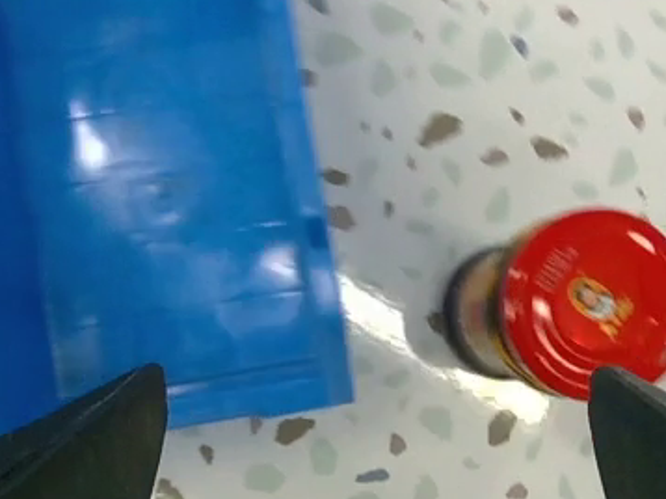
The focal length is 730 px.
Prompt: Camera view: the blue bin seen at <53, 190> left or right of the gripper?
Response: left

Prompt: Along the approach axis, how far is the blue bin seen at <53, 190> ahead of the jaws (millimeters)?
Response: 185 mm

